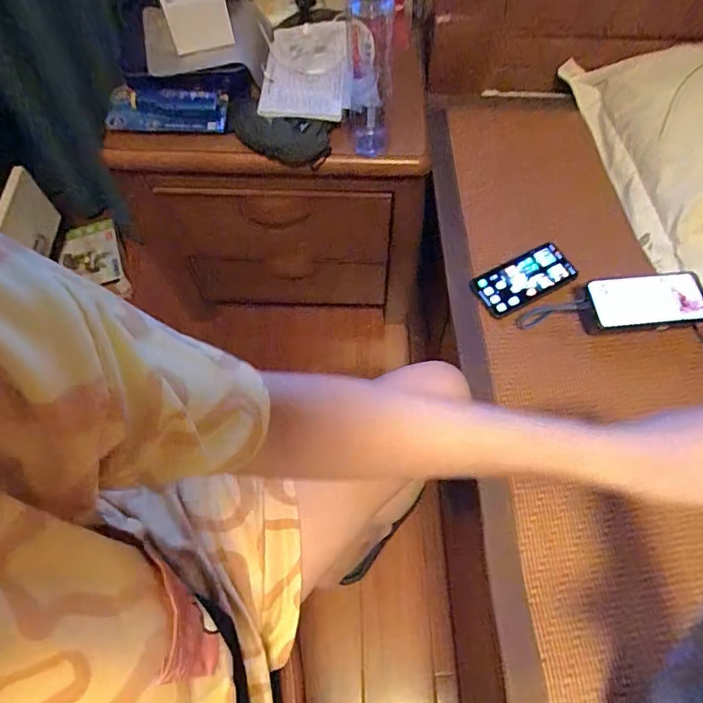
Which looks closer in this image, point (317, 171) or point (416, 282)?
point (317, 171)

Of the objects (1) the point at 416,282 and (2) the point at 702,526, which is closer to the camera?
(2) the point at 702,526

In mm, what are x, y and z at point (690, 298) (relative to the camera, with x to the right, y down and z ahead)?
(467, -72, 668)

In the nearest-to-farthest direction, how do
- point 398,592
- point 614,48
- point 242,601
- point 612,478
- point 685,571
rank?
point 612,478 → point 242,601 → point 685,571 → point 614,48 → point 398,592

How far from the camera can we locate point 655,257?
0.766m

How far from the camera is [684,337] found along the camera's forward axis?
0.689 metres

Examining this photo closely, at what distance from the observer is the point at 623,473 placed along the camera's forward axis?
32.8 cm

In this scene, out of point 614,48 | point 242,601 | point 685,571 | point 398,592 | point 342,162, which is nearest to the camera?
point 242,601

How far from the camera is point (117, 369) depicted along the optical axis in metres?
0.227

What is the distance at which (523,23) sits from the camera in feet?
2.919

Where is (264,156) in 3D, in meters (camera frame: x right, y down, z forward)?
(-0.133, -0.303, 0.804)

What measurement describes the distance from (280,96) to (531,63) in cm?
48.6

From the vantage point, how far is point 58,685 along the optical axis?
214 millimetres

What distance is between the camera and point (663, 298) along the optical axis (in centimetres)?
66.8

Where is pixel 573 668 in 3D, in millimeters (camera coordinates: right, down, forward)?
(226, 322, 495)

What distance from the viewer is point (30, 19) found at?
74.4 cm

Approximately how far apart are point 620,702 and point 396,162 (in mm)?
751

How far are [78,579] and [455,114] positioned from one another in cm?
88.0

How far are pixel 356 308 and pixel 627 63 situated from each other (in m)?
0.714

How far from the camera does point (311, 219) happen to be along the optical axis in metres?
0.922

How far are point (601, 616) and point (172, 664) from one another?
0.457 m

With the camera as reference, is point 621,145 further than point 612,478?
Yes

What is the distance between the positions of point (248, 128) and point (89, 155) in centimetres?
28.5
